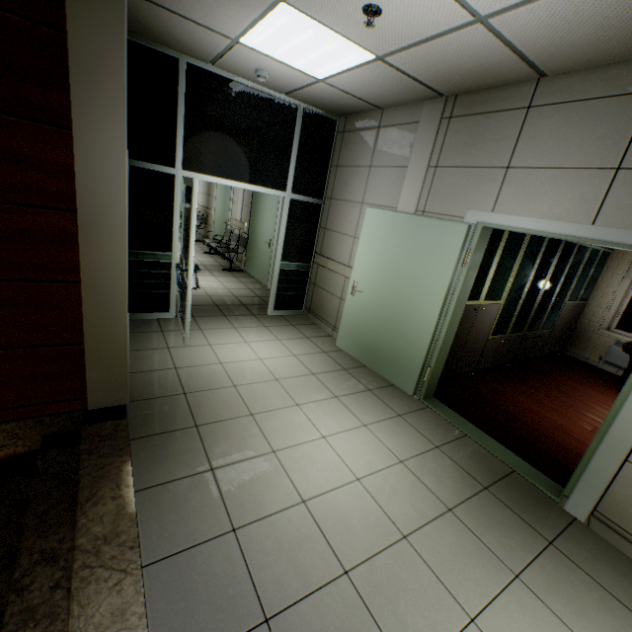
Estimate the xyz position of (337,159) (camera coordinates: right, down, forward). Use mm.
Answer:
(338, -2488, 5023)

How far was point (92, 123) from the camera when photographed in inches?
79.3

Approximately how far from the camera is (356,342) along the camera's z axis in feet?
14.6

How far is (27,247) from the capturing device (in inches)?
82.4

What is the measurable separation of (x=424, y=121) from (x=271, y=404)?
11.7ft

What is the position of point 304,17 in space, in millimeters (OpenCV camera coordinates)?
(-89, -2330, 2465)

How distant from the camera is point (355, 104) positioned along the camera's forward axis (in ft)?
13.7

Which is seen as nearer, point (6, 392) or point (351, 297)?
point (6, 392)

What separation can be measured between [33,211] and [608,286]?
8543 mm

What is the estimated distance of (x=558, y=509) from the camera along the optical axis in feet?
8.50

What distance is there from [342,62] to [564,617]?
179 inches

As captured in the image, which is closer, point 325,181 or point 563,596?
point 563,596

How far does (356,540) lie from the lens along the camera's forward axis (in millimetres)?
2021

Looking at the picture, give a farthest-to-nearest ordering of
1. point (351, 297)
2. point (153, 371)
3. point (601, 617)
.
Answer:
point (351, 297) → point (153, 371) → point (601, 617)

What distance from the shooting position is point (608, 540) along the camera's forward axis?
2379mm

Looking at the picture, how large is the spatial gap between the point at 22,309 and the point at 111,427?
1067 millimetres

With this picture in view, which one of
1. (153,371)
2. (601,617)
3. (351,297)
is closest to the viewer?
(601,617)

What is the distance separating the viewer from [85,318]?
2393mm

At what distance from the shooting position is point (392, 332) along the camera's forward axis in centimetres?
396

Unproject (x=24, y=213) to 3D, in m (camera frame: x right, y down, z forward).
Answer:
(-1.87, -0.66, 2.03)

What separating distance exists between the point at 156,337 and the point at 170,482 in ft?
7.67

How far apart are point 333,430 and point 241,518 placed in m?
1.19

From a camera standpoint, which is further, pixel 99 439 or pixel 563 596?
pixel 99 439
